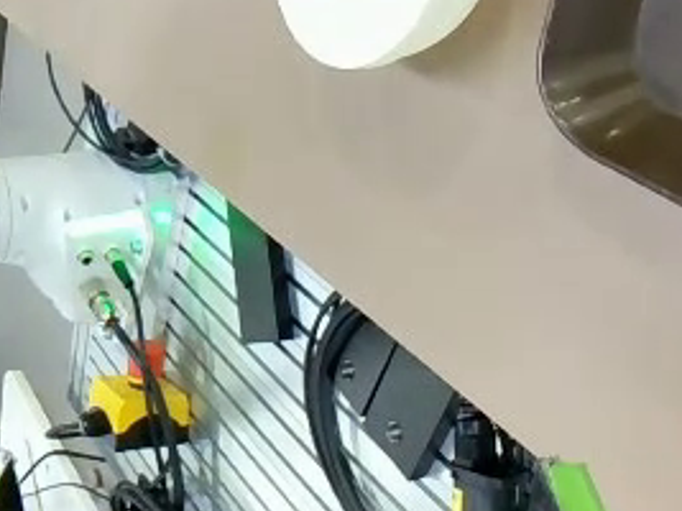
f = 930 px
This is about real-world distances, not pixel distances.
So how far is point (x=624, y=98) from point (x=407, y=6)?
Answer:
Estimated: 0.083 metres.
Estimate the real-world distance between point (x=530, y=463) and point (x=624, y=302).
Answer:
Just about 0.240 metres.
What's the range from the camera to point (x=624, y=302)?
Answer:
The camera is 0.313 metres from point (x=624, y=302).
